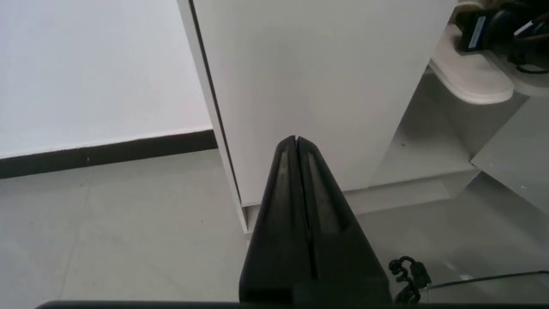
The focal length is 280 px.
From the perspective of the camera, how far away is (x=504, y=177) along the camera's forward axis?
46.7 cm

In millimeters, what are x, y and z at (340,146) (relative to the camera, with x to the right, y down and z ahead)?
(95, -17, 387)

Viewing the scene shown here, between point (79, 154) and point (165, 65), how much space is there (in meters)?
0.314

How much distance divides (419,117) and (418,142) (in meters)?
0.064

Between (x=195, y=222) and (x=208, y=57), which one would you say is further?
(x=195, y=222)

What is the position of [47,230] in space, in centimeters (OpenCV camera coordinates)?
(-46.9, 15.1, 58.7)

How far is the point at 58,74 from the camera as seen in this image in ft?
1.632

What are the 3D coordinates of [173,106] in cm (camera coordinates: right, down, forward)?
(-20.3, -10.8, 58.5)

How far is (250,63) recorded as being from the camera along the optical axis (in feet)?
0.870

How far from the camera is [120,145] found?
633 millimetres

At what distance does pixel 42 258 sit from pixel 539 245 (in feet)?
3.270

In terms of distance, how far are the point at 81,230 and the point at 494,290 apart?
82.1 cm

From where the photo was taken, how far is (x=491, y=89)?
0.291 m

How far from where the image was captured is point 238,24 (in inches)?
9.26

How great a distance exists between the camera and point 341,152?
1.308 ft

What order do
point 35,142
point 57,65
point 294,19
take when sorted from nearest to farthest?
point 294,19 → point 57,65 → point 35,142

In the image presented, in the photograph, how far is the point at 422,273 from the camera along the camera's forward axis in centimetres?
51.7

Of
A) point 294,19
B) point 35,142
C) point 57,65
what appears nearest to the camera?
point 294,19

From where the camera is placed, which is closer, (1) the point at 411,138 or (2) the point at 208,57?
(2) the point at 208,57

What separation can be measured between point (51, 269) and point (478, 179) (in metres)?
0.926

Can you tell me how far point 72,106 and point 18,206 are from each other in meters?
0.274

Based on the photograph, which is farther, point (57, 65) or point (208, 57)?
point (57, 65)

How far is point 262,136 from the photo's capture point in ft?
1.138
